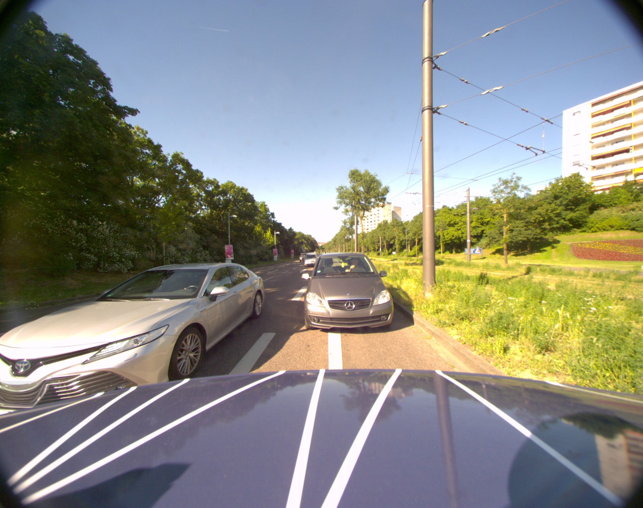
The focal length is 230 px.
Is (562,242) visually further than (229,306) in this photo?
Yes

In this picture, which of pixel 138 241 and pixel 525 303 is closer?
pixel 525 303

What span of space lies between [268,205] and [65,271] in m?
46.9

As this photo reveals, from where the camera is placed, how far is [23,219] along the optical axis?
454 inches

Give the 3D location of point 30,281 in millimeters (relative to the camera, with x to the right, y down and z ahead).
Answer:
(-13883, 1203, 10718)

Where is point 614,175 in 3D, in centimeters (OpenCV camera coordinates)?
(7390, -2032, 5712)

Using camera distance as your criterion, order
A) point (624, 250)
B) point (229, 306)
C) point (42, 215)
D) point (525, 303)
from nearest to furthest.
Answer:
point (229, 306)
point (525, 303)
point (42, 215)
point (624, 250)

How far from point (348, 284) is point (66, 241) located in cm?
1726

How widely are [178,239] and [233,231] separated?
765cm

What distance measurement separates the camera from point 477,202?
52637 millimetres

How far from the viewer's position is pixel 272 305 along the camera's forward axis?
7.64m

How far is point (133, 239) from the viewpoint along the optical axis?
1725 centimetres

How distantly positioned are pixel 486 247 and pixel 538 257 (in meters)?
12.5

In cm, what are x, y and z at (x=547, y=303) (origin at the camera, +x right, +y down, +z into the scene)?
(519, 108, 522)

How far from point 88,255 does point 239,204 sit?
16368 mm

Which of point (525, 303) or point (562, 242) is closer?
point (525, 303)

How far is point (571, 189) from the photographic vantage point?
1366 inches

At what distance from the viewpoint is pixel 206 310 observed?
353 cm

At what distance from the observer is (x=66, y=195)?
31.6 feet

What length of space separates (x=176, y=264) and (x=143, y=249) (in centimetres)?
264

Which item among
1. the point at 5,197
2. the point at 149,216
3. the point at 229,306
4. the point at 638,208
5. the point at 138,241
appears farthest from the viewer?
the point at 638,208

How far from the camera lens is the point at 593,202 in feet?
118

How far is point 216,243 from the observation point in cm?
2923
